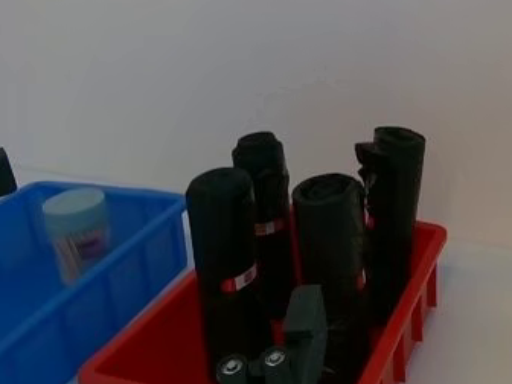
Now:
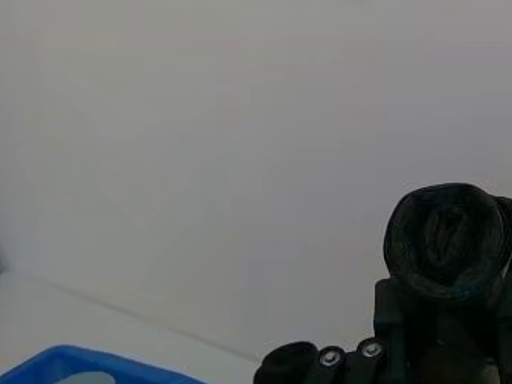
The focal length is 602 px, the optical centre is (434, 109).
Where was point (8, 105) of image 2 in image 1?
out of view
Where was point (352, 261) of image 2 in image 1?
[277, 100]
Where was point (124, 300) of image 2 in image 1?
[65, 165]
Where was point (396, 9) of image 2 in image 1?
out of view
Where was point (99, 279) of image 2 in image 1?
[38, 150]
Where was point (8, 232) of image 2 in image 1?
out of view
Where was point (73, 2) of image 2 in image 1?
out of view
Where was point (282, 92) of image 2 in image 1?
out of view
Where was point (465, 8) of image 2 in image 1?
out of view
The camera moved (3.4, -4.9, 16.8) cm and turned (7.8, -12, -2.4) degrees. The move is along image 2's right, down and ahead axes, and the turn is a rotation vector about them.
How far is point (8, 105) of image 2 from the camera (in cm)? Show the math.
In image 1: out of view, so can't triangulate
Depth ≈ 68.4 cm
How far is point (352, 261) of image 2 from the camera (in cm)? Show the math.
In image 1: (277, 100)
Lens distortion: small
Without the rotation = (277, 100) rotated by (-7.8, 12, 2.4) degrees = (405, 178)
Shift in y = 178 − 261 = -83 px
Pixels from centre = 178 − 109 = 69 px
Depth = (focal length × move down − pixels from centre × move ahead) ÷ shift = (602 × (-4.9) − 69 × 16.8) ÷ (-83) = (-2949.8 − 1159.2) ÷ (-83) = -4109 ÷ (-83) = 49.5 cm
